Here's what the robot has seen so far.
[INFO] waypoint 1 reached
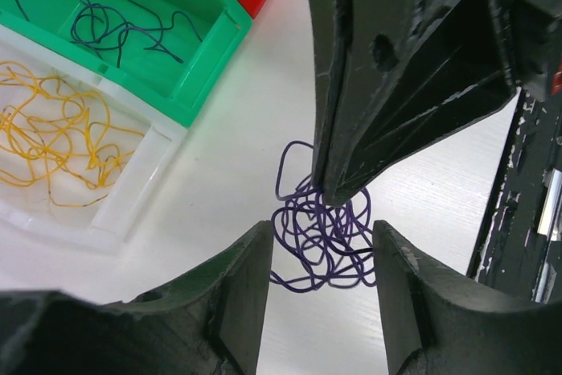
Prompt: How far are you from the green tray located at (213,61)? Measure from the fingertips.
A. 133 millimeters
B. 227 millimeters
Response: B. 227 millimeters

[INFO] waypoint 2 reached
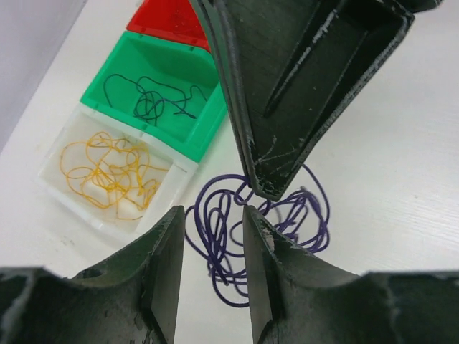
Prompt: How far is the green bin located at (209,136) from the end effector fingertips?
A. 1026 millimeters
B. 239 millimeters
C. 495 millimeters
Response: B. 239 millimeters

